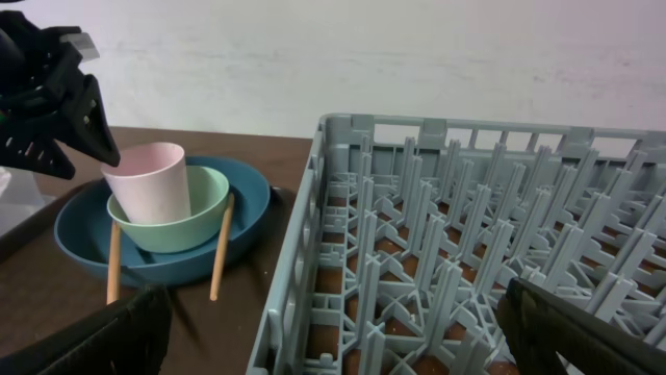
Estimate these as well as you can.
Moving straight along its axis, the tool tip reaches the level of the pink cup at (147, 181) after 19.9 centimeters.
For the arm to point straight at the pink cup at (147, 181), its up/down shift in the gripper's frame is 4.9 centimeters down.
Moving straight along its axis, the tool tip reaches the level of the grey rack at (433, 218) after 16.1 centimeters.
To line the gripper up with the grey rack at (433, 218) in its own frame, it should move 8.1 centimeters to the right and 6.2 centimeters down.
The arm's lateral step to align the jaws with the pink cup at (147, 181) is 16.3 centimeters to the left.
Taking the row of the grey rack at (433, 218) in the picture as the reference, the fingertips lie below it.
